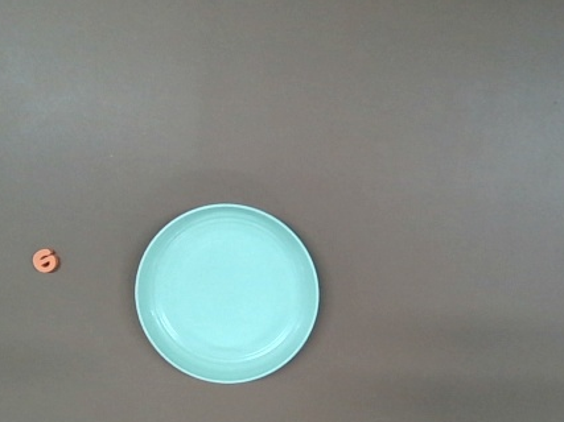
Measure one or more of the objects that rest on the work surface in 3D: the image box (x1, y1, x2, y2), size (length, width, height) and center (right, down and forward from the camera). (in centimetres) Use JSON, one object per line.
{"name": "turquoise plate", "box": [135, 204, 320, 384], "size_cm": [19.5, 19.5, 2.0], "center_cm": [-6.0, 9.3, 56.1]}

